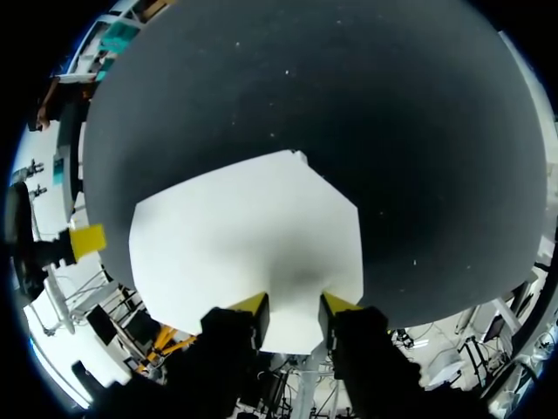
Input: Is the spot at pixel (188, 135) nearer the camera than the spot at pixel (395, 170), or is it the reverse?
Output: The spot at pixel (395, 170).
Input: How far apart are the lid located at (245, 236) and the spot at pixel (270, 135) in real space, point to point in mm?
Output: About 92 mm.
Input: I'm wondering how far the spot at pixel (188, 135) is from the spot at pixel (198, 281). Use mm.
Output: About 156 mm.
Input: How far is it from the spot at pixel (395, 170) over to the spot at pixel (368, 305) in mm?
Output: About 142 mm.
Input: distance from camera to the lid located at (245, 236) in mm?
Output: About 123 mm.
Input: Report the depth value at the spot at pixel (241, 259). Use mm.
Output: About 125 mm.
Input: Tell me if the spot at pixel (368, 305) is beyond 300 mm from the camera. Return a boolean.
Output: False
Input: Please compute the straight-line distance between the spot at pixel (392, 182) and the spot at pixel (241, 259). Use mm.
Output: About 137 mm.
